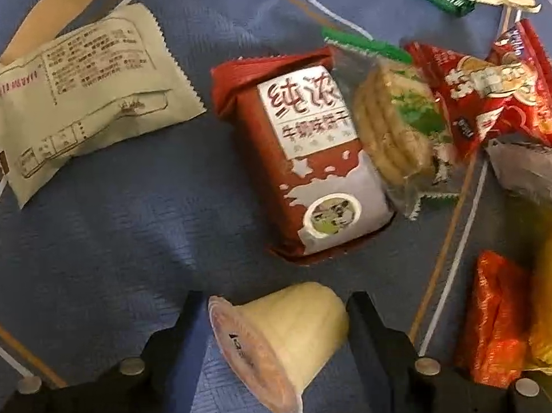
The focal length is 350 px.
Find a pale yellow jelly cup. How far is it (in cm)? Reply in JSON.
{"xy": [282, 341], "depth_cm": 8.8}
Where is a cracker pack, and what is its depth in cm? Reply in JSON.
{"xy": [397, 127], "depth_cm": 10.8}
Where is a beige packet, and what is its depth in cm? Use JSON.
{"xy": [83, 99], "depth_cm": 10.5}
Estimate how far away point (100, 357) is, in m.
0.106
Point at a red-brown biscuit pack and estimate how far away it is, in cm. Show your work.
Location: (310, 156)
Edge pixels: (264, 57), (339, 248)
Size in pixels = √((339 - 264)² + (248 - 57)²) = 205 px
Actual size ≈ 7.0 cm
Distance = focal length × actual size / size in pixels = 350 × 7.0 / 205 = 12.0 cm
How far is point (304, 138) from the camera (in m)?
0.111
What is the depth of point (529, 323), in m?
0.132
